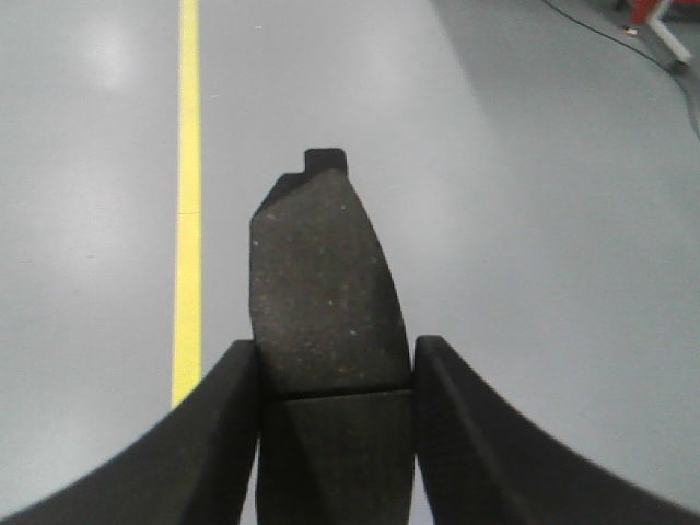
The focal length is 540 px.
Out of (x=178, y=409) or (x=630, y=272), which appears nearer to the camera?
(x=178, y=409)

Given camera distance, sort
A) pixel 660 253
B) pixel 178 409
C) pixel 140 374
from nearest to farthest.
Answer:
pixel 178 409 < pixel 140 374 < pixel 660 253

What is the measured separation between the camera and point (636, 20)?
92.33 inches

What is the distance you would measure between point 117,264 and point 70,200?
0.795ft

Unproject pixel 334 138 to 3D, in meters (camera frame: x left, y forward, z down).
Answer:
(0.009, 1.644, -0.306)

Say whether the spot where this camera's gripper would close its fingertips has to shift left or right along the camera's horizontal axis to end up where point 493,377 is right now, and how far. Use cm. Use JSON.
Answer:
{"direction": "right", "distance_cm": 34.5}

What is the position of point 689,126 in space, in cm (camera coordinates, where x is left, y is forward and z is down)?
(-124.6, 192.5, -39.8)

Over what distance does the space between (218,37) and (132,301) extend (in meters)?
1.097

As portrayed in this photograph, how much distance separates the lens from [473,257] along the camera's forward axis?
4.640 ft

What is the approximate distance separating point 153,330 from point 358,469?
113.5cm

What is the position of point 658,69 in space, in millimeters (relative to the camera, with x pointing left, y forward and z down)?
(-1273, 2156, -671)

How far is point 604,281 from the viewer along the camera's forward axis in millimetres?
1415

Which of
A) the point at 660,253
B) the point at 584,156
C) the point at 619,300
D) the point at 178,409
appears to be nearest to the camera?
the point at 178,409

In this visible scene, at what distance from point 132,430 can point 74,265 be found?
42.8 cm

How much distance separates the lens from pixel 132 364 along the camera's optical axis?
112.2 cm

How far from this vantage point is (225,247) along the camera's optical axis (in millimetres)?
1334

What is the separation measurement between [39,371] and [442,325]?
86.3cm

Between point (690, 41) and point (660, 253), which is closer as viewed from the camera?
point (660, 253)

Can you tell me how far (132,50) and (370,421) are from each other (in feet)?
6.312

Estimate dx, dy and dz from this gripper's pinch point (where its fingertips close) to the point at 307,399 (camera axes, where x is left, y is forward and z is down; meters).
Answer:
(0.007, 0.001, 0.006)

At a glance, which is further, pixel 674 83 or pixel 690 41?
pixel 690 41

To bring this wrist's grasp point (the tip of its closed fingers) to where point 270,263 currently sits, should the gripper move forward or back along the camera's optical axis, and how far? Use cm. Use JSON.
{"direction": "forward", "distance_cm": 1.9}

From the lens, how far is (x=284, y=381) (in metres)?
0.121

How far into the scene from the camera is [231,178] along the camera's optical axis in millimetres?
1485

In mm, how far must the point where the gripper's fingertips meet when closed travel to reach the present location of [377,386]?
10

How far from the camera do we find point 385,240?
1.403 m

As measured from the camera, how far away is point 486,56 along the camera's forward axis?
206.1 centimetres
